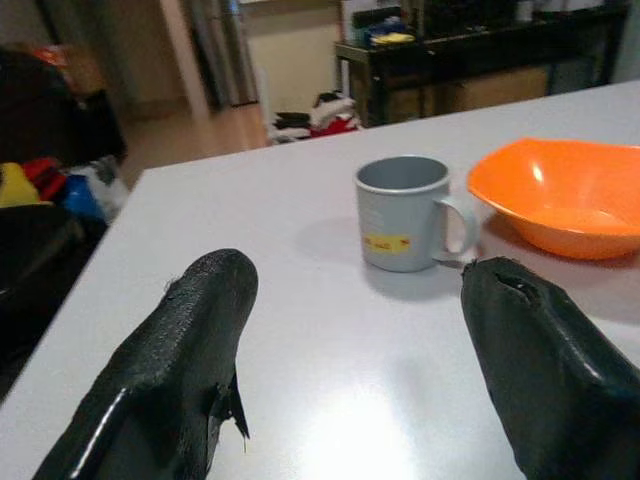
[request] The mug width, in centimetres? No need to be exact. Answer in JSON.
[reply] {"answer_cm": 8}
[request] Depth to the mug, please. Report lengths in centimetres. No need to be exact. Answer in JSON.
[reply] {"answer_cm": 31}
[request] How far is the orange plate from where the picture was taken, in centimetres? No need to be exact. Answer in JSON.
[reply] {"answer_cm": 40}
